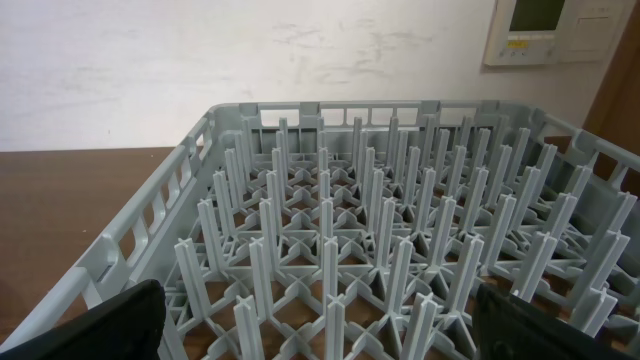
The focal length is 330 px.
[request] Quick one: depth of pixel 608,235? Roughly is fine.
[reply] About 24 centimeters.
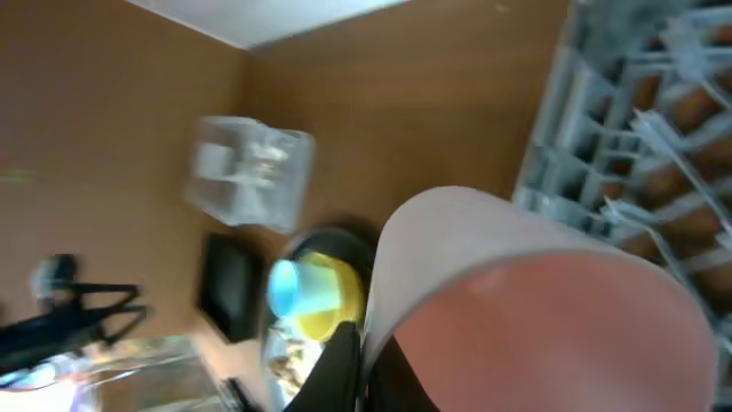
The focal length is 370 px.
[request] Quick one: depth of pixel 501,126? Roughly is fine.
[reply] About 39 centimeters.
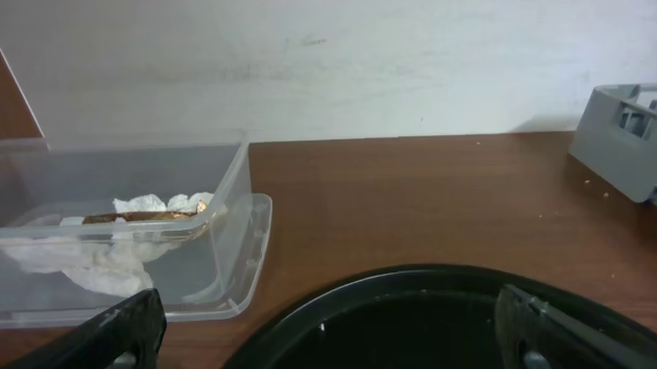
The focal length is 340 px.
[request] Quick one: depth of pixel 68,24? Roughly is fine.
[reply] About 54 centimeters.
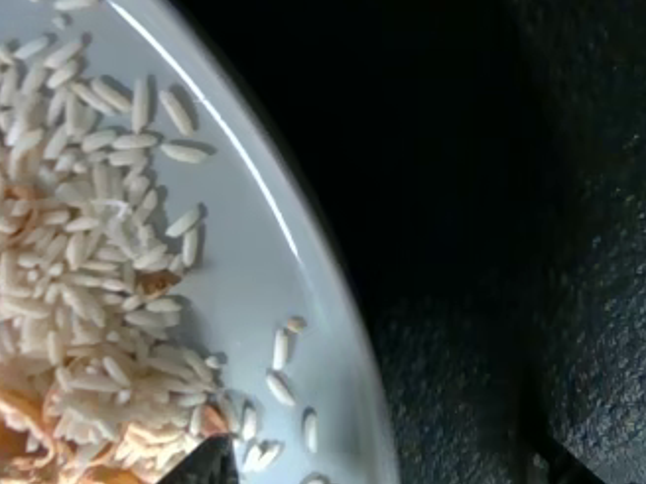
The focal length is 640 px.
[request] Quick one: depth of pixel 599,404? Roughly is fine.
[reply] About 9 centimeters.
